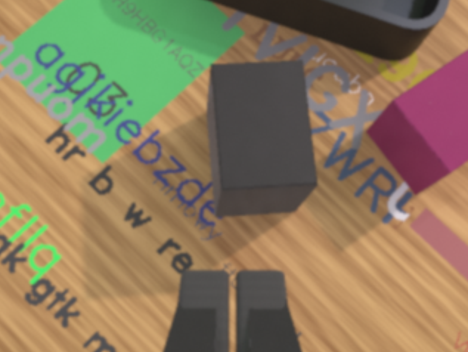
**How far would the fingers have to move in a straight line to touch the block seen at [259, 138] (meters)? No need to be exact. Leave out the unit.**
0.07

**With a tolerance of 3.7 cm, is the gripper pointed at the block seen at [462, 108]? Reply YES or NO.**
NO

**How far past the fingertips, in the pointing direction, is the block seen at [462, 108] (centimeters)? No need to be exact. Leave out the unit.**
9

